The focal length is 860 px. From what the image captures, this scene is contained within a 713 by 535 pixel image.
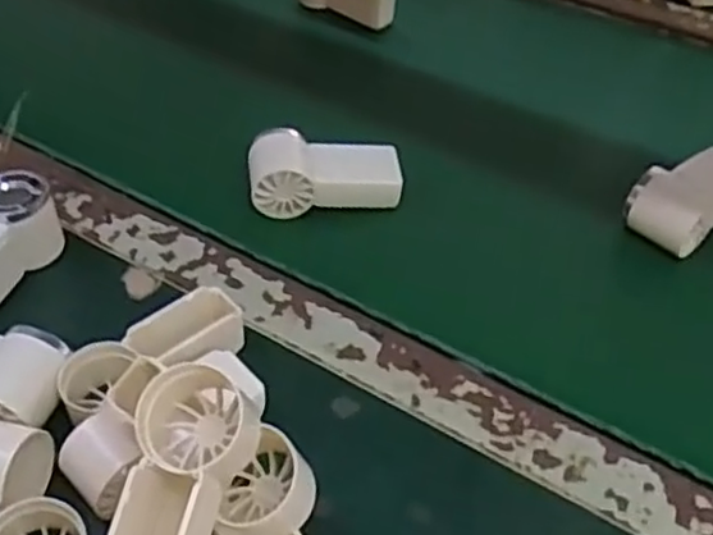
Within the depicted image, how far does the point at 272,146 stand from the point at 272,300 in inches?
4.59

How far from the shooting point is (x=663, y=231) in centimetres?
51.0

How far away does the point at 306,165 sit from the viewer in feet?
1.74

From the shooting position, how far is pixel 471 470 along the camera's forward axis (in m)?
0.41

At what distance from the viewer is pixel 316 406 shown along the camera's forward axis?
1.396 ft

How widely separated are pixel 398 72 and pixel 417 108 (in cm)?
3.3

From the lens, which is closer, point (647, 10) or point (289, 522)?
point (289, 522)

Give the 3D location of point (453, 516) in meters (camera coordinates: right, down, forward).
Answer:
(0.044, 0.113, 0.390)

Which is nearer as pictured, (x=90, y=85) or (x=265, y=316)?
(x=265, y=316)

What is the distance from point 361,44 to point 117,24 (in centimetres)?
21.7

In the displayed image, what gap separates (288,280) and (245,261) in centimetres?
3.0

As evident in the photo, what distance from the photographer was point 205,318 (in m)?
0.43

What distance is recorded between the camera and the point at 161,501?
31.6 cm

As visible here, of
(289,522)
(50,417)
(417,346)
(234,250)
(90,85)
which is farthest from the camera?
(90,85)

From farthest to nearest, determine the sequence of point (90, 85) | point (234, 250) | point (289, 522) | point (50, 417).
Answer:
point (90, 85) > point (234, 250) > point (50, 417) > point (289, 522)

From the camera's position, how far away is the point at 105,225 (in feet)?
1.70

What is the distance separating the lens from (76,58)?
2.301 ft

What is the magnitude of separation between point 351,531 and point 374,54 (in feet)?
1.44

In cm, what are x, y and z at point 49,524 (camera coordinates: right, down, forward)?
(-13.4, 11.2, 37.2)

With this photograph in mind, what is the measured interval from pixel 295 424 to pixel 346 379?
0.04m

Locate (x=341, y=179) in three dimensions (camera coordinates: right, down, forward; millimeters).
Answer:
(-9, -54, 527)

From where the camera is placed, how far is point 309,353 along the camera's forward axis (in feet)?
1.48

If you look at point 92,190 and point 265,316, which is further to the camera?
point 92,190
